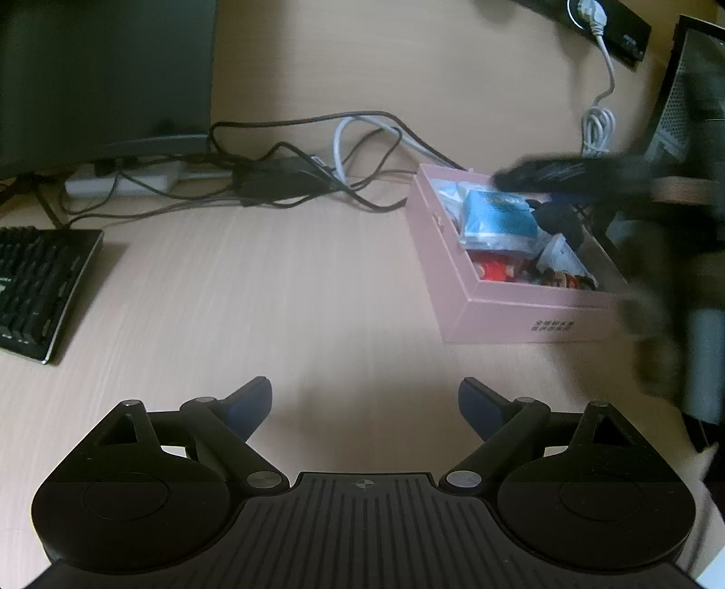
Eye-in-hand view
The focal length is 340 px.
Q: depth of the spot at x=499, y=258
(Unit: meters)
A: 0.276 meters
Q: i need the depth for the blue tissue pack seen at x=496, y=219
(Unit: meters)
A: 0.273 meters
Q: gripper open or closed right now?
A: It's open, with a wide gap between the two fingers.
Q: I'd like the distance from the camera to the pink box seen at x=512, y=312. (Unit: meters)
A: 0.242 meters
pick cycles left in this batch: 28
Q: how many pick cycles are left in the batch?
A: 28 pick cycles
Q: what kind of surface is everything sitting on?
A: It's a light wood-look desktop.
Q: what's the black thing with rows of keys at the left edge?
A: That's a computer keyboard, only partly in view.
